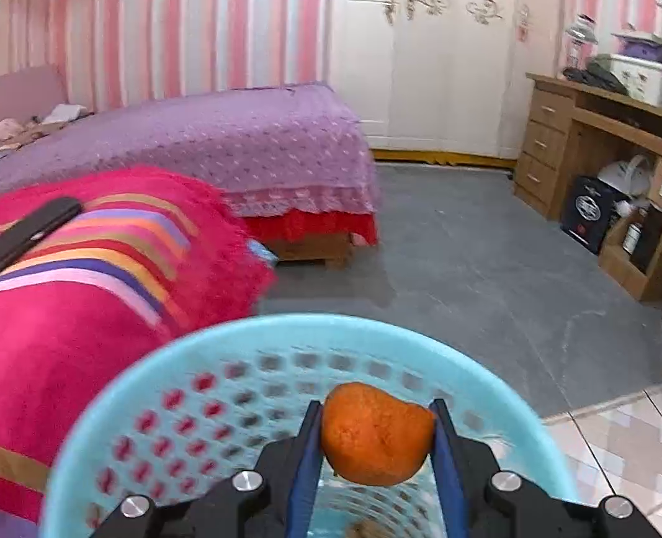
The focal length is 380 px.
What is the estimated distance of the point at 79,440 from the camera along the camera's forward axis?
14.9cm

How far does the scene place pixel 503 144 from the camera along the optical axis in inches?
94.25

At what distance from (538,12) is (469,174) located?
134.1cm

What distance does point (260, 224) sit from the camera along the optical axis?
110.1 cm

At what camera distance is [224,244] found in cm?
48.0

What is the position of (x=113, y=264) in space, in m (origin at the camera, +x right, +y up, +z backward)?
(-0.198, 0.009, -0.307)

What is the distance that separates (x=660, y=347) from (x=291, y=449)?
4.426ft

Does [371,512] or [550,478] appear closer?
[550,478]

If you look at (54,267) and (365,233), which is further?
(365,233)

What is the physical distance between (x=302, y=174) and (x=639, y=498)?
1155mm

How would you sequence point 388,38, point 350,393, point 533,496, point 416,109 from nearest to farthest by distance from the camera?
point 533,496 < point 350,393 < point 388,38 < point 416,109

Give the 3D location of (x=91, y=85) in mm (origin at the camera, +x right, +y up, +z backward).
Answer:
(-1993, 1546, -2425)

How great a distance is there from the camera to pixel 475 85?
2194 millimetres

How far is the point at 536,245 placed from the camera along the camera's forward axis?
4.785 feet

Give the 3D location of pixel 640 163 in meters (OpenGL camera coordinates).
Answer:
(1.312, 0.510, -1.214)

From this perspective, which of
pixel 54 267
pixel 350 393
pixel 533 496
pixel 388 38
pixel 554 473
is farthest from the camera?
pixel 388 38

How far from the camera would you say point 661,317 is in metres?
1.014

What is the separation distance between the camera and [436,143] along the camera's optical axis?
239.6 cm

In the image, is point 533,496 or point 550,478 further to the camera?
point 550,478

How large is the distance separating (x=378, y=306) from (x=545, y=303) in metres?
0.558

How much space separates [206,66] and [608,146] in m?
2.707

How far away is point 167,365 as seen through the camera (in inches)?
8.09

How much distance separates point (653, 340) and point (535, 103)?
4.574 feet
